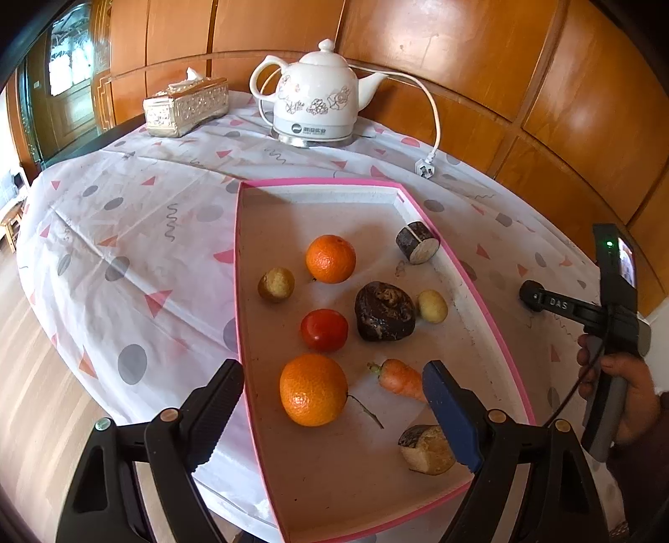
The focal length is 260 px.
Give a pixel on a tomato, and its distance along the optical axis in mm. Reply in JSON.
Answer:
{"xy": [324, 330], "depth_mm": 157}

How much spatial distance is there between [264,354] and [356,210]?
0.186 meters

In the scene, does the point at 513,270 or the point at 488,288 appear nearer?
the point at 488,288

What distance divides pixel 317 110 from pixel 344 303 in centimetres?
31.3

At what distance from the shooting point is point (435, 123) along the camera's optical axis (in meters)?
0.392

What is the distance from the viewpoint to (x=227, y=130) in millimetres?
385

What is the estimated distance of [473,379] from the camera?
0.574 feet

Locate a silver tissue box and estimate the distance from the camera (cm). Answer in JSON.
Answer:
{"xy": [186, 107], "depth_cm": 33.8}

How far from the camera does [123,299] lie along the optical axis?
0.162 metres

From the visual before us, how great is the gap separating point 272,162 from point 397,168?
6.98 inches

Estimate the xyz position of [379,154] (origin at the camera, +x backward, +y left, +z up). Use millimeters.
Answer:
(-396, -82, 238)

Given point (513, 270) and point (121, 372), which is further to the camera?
point (513, 270)

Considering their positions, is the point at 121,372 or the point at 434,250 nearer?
the point at 121,372

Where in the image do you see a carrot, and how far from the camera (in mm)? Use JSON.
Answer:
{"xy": [399, 379], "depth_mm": 148}

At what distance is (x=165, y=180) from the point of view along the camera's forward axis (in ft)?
0.890

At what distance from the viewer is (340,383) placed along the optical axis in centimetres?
12.8

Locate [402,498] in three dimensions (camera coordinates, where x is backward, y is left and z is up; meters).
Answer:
(-0.117, -0.044, -0.130)

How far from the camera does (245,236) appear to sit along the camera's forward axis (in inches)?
8.73

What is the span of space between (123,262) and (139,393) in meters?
0.129

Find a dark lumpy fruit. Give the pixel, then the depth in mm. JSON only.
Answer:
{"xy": [385, 311], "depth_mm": 169}

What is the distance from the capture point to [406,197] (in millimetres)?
269

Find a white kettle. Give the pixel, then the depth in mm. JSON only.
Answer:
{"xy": [316, 111], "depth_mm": 322}

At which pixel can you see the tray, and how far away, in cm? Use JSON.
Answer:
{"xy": [478, 303], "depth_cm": 19.1}
